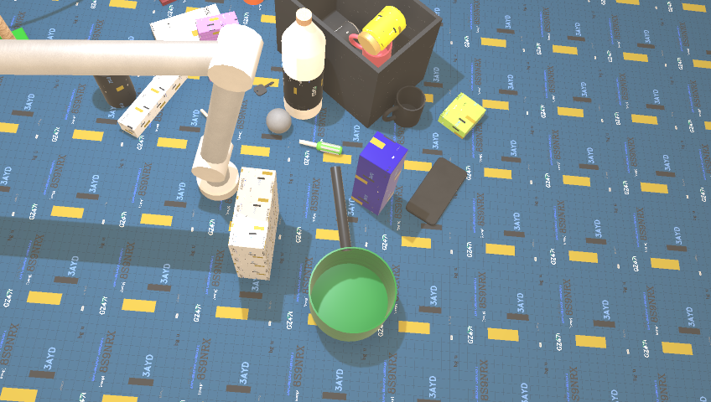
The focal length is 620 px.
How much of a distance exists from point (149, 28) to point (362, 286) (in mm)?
809

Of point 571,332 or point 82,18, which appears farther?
point 82,18

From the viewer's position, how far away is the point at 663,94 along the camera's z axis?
1.551m

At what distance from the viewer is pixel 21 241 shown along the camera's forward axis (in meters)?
1.270

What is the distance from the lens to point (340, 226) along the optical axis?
4.044 ft

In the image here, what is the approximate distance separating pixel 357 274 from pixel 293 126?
14.96 inches

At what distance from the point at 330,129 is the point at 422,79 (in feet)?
0.875

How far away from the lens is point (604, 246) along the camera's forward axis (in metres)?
1.373

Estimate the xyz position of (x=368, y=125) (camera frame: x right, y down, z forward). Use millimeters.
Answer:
(30, -174, 1430)

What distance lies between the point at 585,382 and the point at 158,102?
108.3 centimetres

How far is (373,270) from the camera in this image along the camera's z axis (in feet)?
4.238

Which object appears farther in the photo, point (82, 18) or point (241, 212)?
point (82, 18)

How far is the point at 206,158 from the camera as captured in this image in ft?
3.939

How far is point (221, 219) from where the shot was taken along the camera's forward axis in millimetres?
1324

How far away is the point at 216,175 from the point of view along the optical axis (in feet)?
4.049

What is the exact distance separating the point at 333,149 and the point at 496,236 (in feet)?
1.338

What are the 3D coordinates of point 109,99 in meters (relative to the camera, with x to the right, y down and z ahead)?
(-0.542, -0.224, 1.373)

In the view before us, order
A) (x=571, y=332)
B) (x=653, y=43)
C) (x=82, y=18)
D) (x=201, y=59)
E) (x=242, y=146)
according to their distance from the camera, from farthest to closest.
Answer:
(x=653, y=43), (x=82, y=18), (x=242, y=146), (x=571, y=332), (x=201, y=59)

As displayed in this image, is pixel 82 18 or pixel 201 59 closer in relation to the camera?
pixel 201 59

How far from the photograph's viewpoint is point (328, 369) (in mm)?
1220

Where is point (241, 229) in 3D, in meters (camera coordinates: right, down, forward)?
(-0.202, 0.050, 1.108)

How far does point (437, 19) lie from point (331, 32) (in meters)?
0.226

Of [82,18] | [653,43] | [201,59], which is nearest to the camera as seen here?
[201,59]
